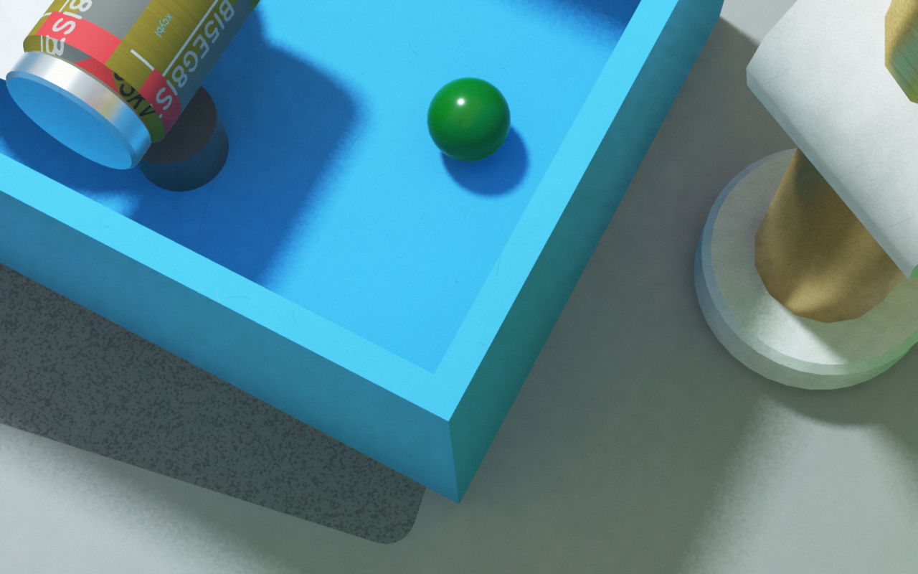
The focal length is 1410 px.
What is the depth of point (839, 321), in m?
0.67
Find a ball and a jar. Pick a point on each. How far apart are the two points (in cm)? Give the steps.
Ball: pixel (468, 119), depth ≈ 70.0 cm
Jar: pixel (120, 69), depth ≈ 61.3 cm
Offset across the image ≈ 15.2 cm
Depth offset = 70.0 - 61.3 = 8.7 cm
Distance = √(offset across the image² + depth offset²) = √(15.2² + 8.7²) = 17.5 cm
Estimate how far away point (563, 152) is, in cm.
55.5
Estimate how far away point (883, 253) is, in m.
0.58
